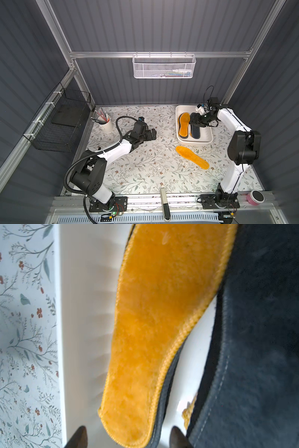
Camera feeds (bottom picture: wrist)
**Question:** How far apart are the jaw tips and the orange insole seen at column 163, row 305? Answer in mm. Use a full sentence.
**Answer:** The orange insole seen at column 163, row 305 lies roughly 84 mm from the fingertips.

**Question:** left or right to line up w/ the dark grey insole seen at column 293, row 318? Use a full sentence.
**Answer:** Compared with the jaws, the dark grey insole seen at column 293, row 318 is off to the right.

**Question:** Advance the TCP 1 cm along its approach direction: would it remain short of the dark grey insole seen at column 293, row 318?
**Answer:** Yes.

